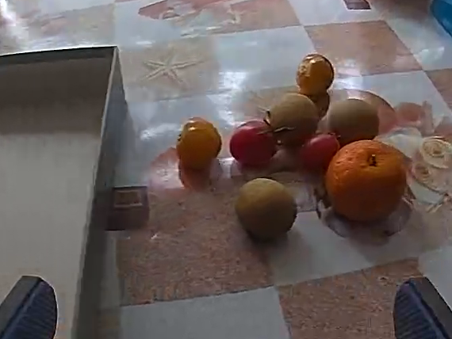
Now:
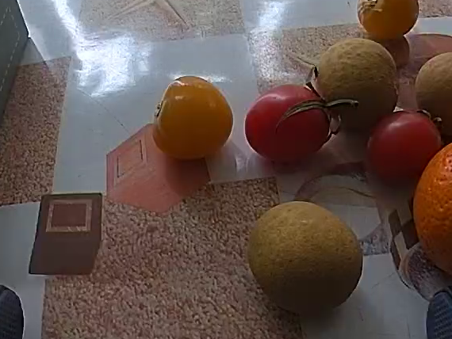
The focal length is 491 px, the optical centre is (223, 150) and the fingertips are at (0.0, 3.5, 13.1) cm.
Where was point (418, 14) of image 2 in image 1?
[334, 77]
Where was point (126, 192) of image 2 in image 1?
[161, 185]
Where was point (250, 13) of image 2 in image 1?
[228, 80]
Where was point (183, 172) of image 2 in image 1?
[194, 173]
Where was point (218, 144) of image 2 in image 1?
[214, 156]
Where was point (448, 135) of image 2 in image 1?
[343, 142]
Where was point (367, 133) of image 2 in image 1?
[299, 146]
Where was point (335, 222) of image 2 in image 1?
[280, 186]
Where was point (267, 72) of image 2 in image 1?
[240, 116]
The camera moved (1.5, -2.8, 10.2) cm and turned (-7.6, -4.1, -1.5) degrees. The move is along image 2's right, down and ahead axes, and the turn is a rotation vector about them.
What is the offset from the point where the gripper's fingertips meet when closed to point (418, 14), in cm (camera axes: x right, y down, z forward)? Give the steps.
In image 1: (334, 77)
Lens distortion: too large to triangulate
Depth by eye: about 16.3 cm
Right of the camera: about 7.0 cm
Down from the camera: about -4.9 cm
From the fingertips = (right, down, depth) - fingertips = (7.0, -4.9, 16.3) - (0.0, 3.5, 13.1) = (7.0, -8.4, 3.2) cm
If I closed now, would that point be between the fingertips? no
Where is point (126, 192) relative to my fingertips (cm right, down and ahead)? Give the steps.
In image 1: (161, 185)
Lens distortion: small
Without the rotation = (161, 185) rotated by (7.6, 4.1, 1.5) degrees = (196, 119)
Shift in y = 119 - 192 = -73 px
Pixels from centre = 119 - 150 = -31 px
Depth = (focal length * move down - pixels from centre * move ahead) / shift = (491 * (-2.8) - (-31) * 10.2) / (-73) = (-1374.8 - (-316.2)) / (-73) = -1058.6 / (-73) = 14.5 cm
Right of the camera = (x - centre x) * depth / focal length = (126 - 223) * 14.5 / 491 = -2.9 cm
Down from the camera = (y - centre y) * depth / focal length = (192 - 150) * 14.5 / 491 = 1.2 cm
From the fingertips = (right, down, depth) - fingertips = (-2.9, 1.2, 14.5) - (0.0, 3.5, 13.1) = (-2.9, -2.3, 1.4) cm
If I closed now, would that point be between the fingertips? no
